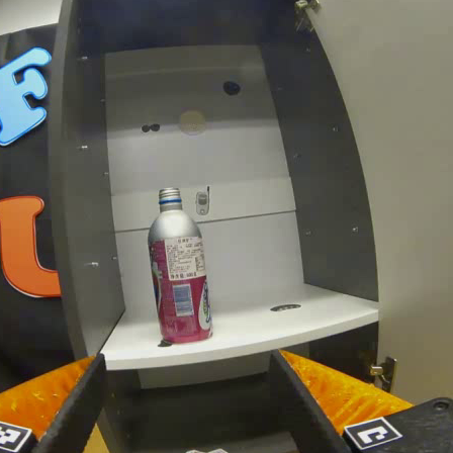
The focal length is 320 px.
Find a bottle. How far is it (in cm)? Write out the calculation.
Pixel: (179, 273)
Opposite edges: (151, 268), (204, 262)
Apparent span = √((204 - 151)² + (268 - 262)²) = 53 px
Physical span ≈ 5.8 cm
Distance from the camera = focal length × physical span / apparent span = 320 × 5.8 / 53 = 35.0 cm
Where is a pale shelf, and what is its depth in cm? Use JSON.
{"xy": [248, 329], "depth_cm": 35.7}
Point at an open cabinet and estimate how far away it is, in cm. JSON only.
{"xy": [86, 253], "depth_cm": 34.6}
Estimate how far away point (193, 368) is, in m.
0.522
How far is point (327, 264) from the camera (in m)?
0.487
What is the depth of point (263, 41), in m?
0.575
